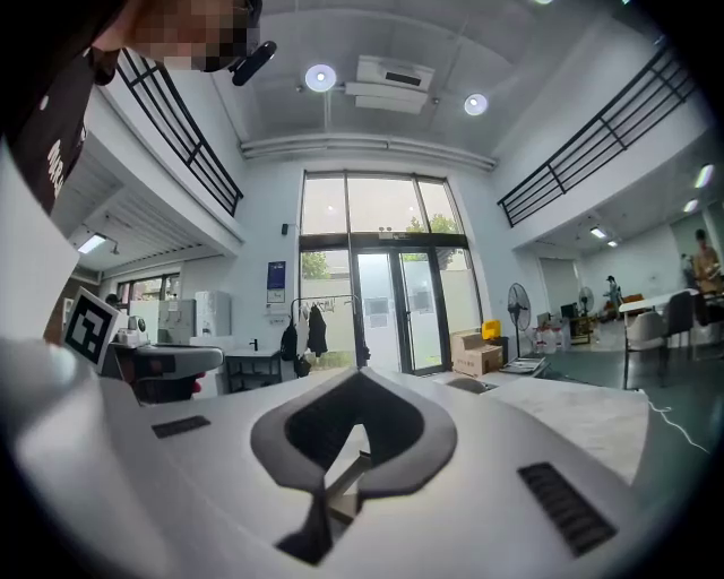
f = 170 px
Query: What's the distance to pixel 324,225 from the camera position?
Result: 3.156 m
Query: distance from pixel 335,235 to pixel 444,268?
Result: 2.236 m
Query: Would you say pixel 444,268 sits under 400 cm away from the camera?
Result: yes
